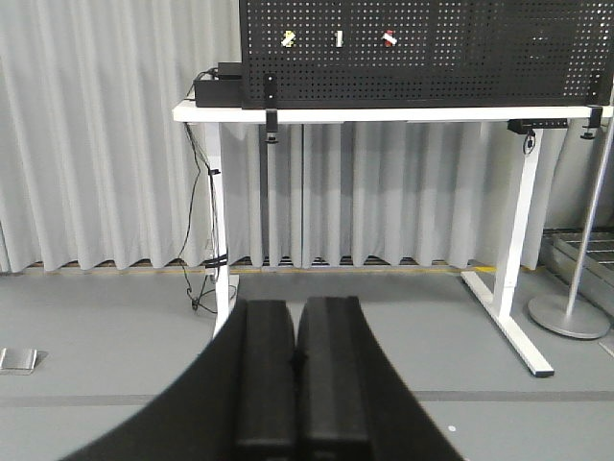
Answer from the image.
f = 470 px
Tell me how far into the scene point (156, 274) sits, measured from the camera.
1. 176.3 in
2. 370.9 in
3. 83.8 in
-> 3. 83.8 in
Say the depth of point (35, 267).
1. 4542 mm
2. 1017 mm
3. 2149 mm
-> 3. 2149 mm
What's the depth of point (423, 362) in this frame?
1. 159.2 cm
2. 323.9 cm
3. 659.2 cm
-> 1. 159.2 cm
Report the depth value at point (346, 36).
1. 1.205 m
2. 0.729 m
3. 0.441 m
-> 1. 1.205 m
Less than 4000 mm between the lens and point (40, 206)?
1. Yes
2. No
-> 1. Yes
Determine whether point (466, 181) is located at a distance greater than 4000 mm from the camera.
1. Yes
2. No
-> 2. No
